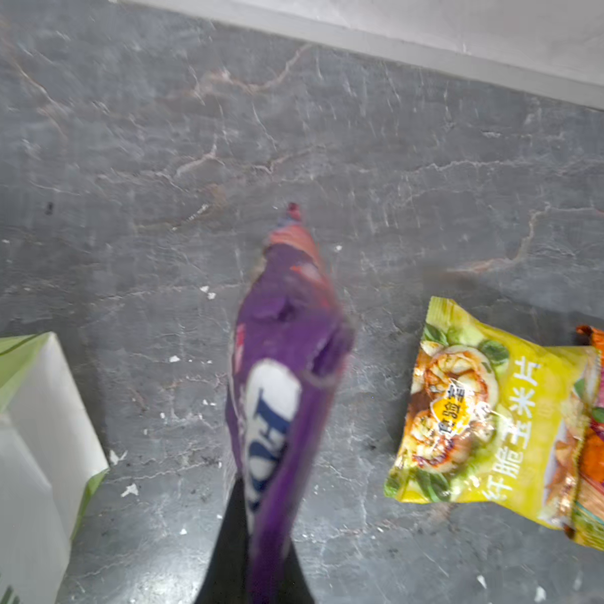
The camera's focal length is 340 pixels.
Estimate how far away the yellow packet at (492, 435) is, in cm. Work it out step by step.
True span ≈ 10.2 cm
Endpoints: (477, 500), (517, 337)
Span in the image = sqrt((517 - 477)^2 + (500 - 337)^2) = 168 px
Distance from the camera = focal length * true span / span in the image = 340 * 10.2 / 168 = 20.6 cm
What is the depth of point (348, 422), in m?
0.256
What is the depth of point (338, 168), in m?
0.277
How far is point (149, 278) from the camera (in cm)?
25.5
